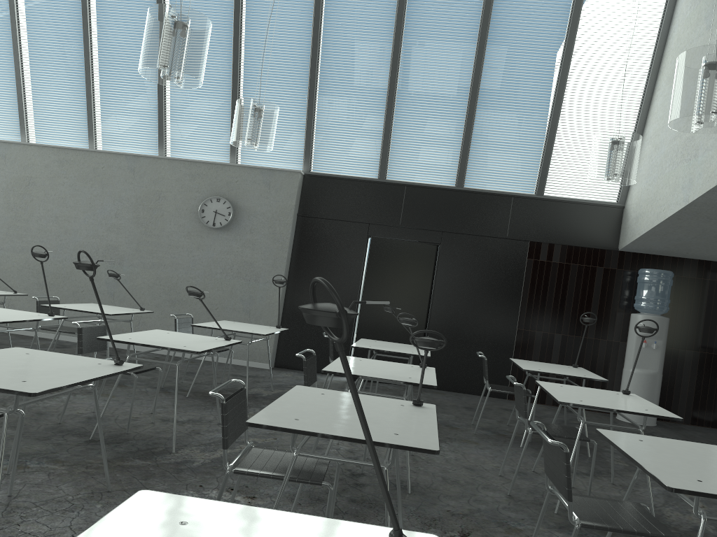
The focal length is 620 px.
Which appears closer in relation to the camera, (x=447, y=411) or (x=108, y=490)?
(x=108, y=490)

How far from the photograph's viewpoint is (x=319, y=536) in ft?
4.36

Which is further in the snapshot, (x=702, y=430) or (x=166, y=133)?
(x=166, y=133)

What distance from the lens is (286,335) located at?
7.99 metres

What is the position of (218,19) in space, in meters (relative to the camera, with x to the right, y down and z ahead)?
(-1.74, -3.10, 7.71)

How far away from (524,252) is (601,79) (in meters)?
2.21

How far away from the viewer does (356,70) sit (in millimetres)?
7660

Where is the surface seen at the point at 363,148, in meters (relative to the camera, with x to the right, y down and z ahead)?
(0.06, -1.53, 7.91)

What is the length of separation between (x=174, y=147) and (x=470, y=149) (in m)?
3.88

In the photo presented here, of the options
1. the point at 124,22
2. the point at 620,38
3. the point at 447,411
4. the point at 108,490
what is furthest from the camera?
the point at 124,22

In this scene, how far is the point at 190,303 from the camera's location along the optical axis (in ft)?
26.0

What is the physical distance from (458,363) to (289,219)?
278cm

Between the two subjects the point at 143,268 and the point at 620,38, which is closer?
the point at 620,38

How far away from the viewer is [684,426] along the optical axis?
7.32 metres

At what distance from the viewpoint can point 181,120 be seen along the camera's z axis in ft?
26.7

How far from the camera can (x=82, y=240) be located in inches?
320

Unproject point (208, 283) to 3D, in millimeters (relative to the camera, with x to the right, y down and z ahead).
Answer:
(-1912, 192, 7903)

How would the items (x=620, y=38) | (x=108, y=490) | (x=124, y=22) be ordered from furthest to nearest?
(x=124, y=22)
(x=620, y=38)
(x=108, y=490)

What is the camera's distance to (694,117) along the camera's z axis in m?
3.43

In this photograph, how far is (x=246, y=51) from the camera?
25.6 feet

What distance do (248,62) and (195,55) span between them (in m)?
4.52

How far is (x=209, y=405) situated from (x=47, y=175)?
4.71m

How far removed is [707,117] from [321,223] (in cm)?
531
